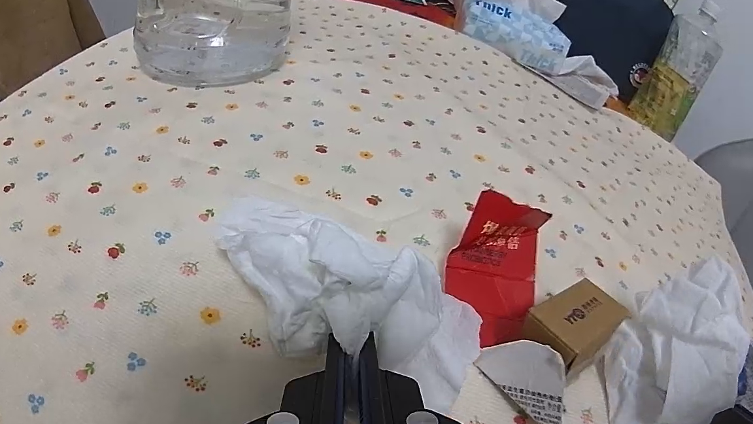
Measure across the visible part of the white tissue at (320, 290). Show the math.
Physical size ≈ 10.4 cm
Edge pixels: (228, 257), (478, 349)
Apparent size = √((478 - 228)² + (349 - 257)²) = 266 px
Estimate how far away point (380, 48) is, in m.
0.352
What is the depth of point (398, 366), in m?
0.123
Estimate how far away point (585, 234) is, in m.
0.223
